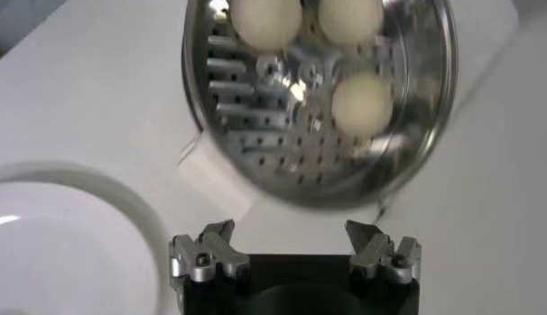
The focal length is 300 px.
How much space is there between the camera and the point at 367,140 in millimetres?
375

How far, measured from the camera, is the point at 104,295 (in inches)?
16.92

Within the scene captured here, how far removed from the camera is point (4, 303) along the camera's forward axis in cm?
39.5

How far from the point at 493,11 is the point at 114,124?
78.5 centimetres

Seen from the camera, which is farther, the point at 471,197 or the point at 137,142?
the point at 471,197

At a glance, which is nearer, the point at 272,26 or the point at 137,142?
the point at 272,26

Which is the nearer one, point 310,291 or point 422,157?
point 310,291

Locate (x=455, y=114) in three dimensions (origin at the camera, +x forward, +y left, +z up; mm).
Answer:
(622, -382, 91)

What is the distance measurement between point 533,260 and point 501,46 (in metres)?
0.510

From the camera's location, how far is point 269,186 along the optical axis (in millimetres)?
275

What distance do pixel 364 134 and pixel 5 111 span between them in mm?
454

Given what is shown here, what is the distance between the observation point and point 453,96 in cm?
33.7

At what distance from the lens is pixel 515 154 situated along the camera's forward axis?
0.663 metres

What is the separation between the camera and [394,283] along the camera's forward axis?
0.147 metres

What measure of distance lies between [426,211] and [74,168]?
24.29 inches

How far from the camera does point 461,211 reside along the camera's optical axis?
624 mm

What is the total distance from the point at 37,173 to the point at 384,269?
0.449m

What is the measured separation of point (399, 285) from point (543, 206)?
81.6 centimetres

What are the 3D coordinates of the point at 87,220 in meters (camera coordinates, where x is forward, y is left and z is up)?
(0.411, 0.257, -0.087)

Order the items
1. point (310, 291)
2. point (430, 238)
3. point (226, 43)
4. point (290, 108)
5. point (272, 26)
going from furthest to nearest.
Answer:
point (430, 238) → point (290, 108) → point (226, 43) → point (272, 26) → point (310, 291)

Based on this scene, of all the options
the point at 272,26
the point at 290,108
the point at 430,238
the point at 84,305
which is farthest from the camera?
the point at 430,238

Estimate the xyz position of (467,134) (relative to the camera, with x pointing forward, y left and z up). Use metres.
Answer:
(0.612, -0.401, 0.047)

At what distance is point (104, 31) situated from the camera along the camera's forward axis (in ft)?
1.362
